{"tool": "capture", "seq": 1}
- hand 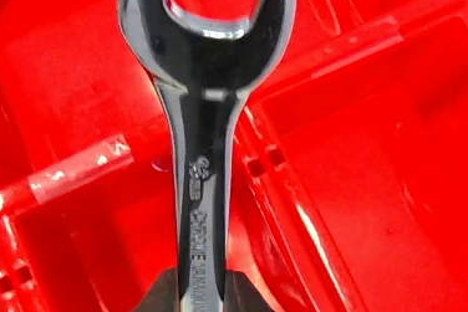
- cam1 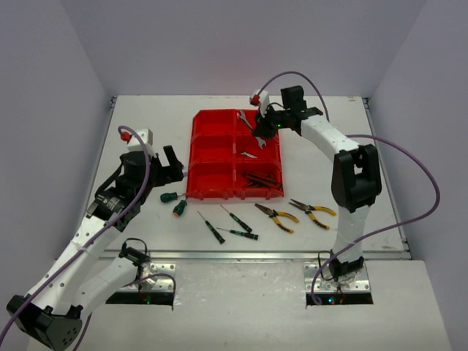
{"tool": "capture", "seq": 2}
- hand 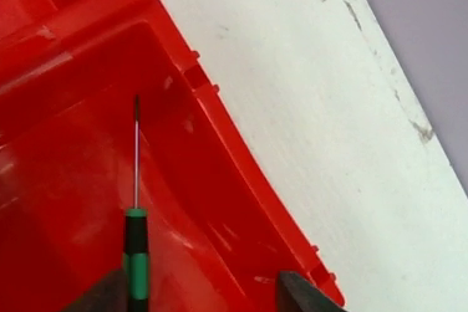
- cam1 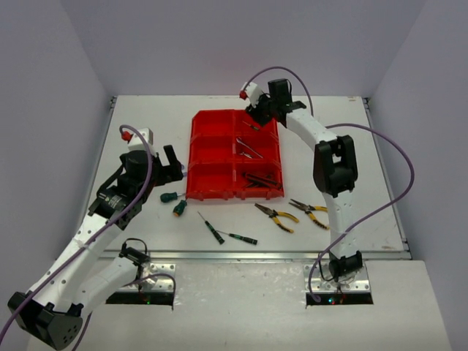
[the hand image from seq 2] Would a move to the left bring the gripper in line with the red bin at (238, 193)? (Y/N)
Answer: N
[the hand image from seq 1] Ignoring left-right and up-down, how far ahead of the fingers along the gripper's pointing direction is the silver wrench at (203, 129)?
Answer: Estimated 0.6 cm.
